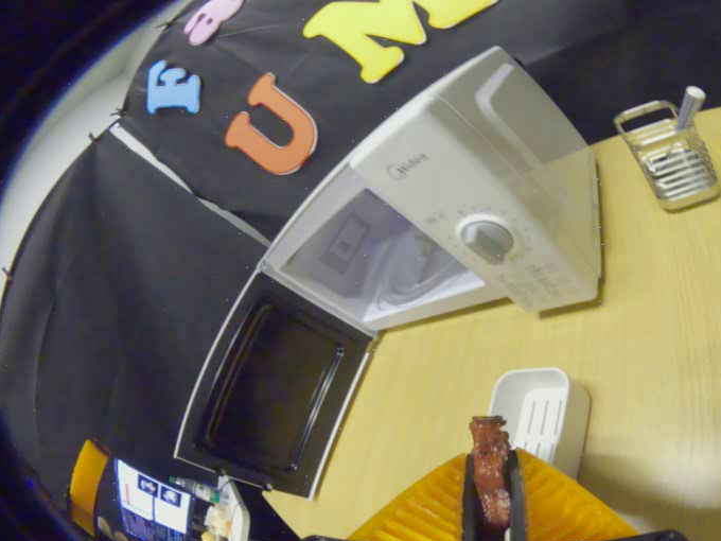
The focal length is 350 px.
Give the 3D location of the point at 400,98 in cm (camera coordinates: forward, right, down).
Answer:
(69.5, 4.9, -45.3)

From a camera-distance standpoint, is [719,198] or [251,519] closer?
[719,198]

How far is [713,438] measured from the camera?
0.098 m

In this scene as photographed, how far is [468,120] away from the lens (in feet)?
0.687

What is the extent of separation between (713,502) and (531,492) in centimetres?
16.3

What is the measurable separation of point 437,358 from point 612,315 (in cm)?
23.8

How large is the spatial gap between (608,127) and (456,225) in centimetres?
53.2

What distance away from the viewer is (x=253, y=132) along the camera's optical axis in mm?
920

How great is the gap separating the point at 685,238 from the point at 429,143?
261mm

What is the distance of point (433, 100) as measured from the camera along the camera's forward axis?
0.651ft

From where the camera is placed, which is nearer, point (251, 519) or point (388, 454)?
point (388, 454)

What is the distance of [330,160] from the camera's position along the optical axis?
91.2 centimetres

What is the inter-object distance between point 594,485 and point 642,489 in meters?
0.040

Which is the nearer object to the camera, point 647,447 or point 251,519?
point 647,447

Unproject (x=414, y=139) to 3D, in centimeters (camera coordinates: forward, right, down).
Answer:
(21.0, 2.8, -9.9)

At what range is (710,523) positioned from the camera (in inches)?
2.25

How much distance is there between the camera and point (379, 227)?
67.7cm

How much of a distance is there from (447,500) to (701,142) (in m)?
0.409

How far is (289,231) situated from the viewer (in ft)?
1.407

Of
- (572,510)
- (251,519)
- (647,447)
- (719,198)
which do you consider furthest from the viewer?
(251,519)

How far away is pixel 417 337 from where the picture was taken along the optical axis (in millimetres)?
495

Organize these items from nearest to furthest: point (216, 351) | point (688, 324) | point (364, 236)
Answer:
point (688, 324), point (216, 351), point (364, 236)

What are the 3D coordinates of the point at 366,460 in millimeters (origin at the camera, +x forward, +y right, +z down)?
(408, -12, 293)
